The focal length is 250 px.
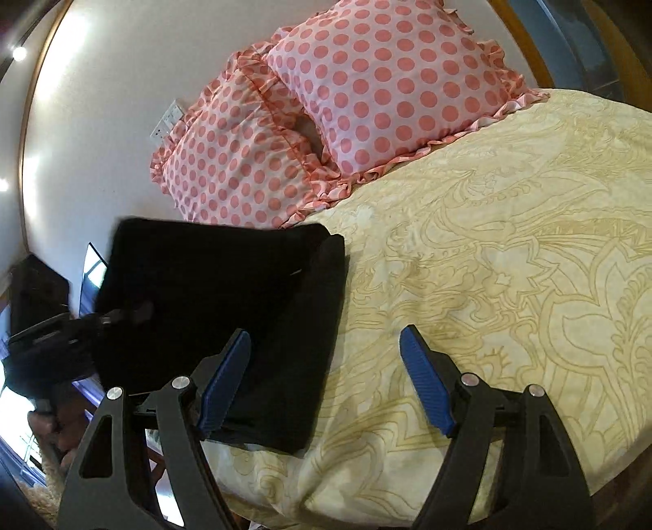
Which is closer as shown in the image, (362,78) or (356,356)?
(356,356)

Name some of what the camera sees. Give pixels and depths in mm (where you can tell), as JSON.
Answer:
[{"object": "bedspread", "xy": [509, 264], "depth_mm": 122}, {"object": "pants", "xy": [227, 293]}]

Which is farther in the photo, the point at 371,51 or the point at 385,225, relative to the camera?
the point at 371,51

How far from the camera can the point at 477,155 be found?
0.786ft

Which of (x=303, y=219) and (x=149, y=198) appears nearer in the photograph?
(x=303, y=219)

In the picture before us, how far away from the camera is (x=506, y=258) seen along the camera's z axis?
0.126m

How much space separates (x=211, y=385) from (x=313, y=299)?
132mm

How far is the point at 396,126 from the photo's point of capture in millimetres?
363

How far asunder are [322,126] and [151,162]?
0.621 metres

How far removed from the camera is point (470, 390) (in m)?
0.063

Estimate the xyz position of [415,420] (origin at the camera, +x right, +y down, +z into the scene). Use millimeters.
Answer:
(40, 68, 91)

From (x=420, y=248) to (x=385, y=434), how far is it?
0.142 meters

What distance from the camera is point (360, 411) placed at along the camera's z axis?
0.364 ft

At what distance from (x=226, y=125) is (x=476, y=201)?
545mm

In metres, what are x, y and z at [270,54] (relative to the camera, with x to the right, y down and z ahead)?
(-0.124, -0.471, 0.404)

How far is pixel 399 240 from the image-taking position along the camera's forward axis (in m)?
0.216

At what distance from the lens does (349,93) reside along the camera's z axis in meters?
0.358

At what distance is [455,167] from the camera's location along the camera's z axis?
0.257m
